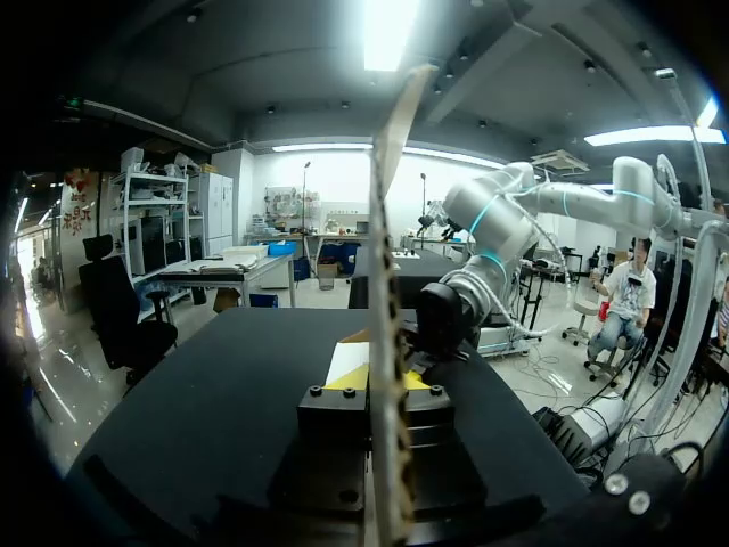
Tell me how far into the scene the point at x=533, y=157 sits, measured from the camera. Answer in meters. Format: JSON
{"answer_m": 3.13}
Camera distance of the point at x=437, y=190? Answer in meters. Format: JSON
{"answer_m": 4.57}
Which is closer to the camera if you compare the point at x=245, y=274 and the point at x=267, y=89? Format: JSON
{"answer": "point at x=245, y=274"}
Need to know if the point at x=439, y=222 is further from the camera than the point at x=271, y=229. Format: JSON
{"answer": false}
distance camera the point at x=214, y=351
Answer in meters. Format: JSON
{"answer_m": 0.43}
